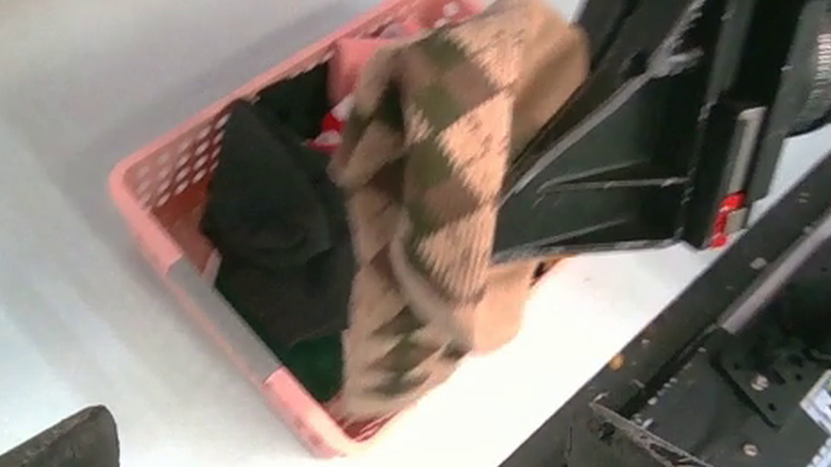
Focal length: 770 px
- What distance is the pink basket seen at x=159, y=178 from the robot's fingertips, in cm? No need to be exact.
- 35 centimeters.
